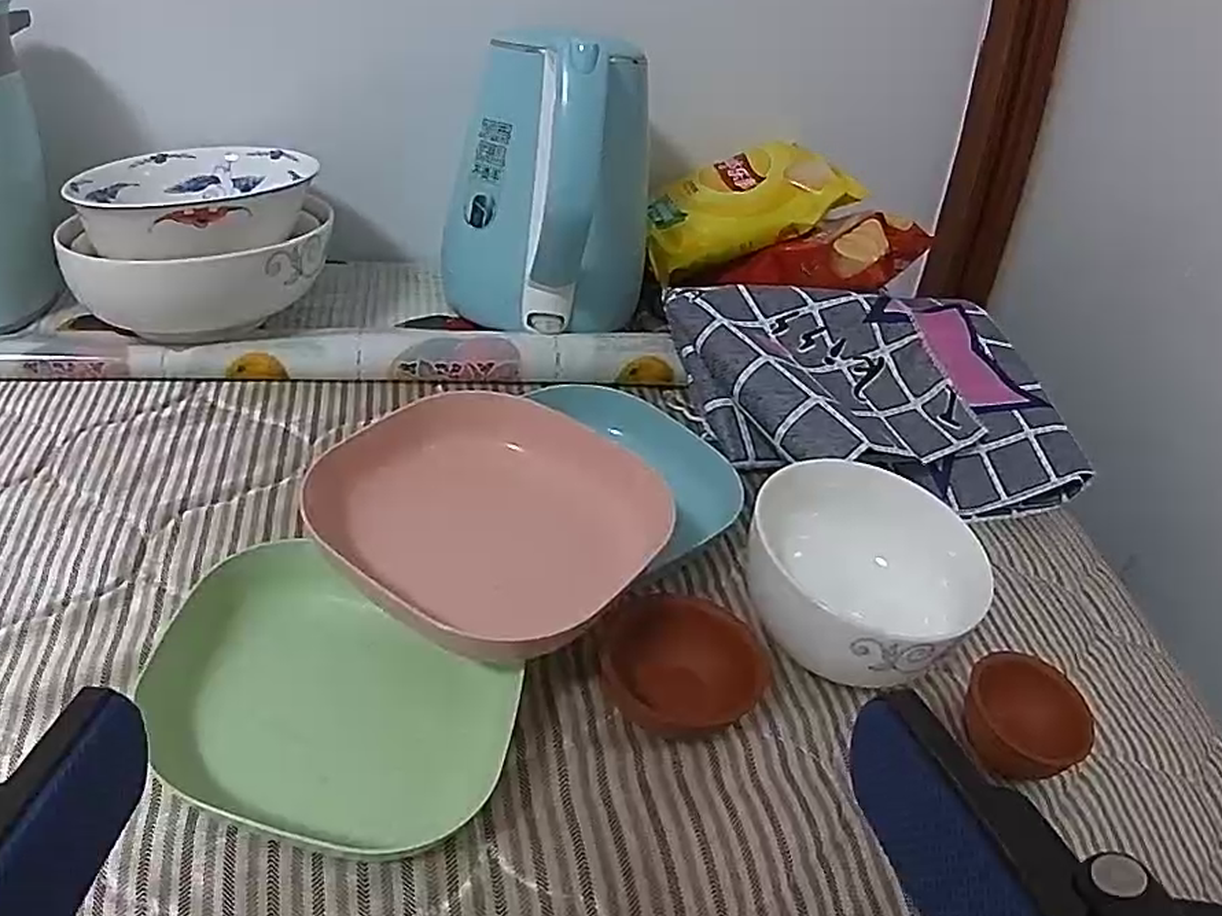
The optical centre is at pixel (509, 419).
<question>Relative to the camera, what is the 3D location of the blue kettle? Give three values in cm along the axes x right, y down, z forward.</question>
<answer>(2.8, -15.4, 46.0)</answer>
